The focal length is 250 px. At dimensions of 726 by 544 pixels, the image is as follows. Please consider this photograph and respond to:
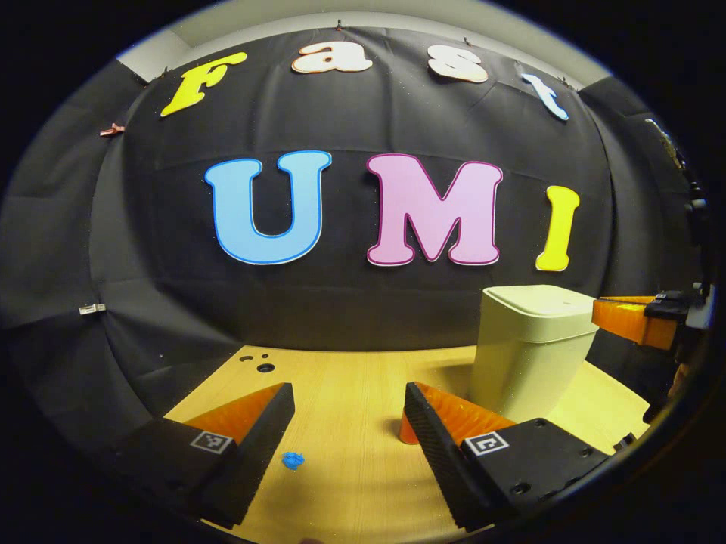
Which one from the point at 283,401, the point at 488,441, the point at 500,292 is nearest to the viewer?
the point at 488,441

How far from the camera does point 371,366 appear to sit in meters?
0.660

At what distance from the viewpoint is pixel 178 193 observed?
1.715ft

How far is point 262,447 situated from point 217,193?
2.175 feet

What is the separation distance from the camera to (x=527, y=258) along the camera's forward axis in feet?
1.976

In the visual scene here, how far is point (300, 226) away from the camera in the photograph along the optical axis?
0.568 meters

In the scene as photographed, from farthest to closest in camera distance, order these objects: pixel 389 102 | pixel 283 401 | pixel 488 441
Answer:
pixel 389 102 > pixel 283 401 > pixel 488 441

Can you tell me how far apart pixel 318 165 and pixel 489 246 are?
505 mm

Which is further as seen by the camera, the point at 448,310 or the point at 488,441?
the point at 448,310

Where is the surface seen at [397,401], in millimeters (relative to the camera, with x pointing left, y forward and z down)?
(-85, 486, 340)

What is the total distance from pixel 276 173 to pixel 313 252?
0.255 metres

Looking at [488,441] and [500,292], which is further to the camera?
[500,292]

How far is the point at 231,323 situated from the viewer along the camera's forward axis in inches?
25.74

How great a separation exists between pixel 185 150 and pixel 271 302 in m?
0.602

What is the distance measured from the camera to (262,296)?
2.058 ft

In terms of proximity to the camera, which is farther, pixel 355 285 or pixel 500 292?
pixel 355 285

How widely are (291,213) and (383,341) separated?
0.483 m

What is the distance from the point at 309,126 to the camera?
1.692 ft

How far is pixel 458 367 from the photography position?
0.625 m

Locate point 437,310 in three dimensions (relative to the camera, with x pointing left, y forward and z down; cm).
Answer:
(-21.0, 65.0, 12.2)

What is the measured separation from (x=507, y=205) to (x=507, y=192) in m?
0.042

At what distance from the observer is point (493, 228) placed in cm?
58.4

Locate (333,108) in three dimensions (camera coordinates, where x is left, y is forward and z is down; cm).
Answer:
(6.9, 50.2, -49.5)
